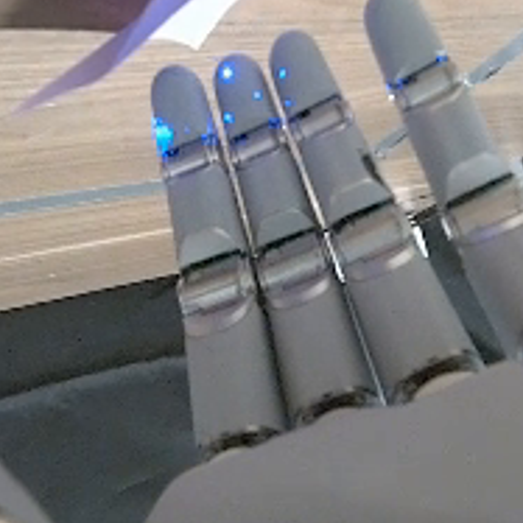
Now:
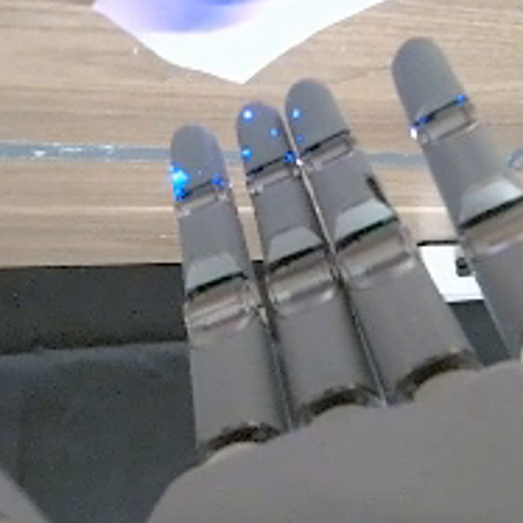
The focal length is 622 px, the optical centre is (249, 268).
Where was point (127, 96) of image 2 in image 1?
out of view
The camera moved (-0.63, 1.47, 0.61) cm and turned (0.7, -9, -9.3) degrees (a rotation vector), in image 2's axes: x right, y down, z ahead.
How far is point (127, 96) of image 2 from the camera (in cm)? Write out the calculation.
In image 1: out of view, so can't triangulate
Estimated depth ≈ 25.6 cm
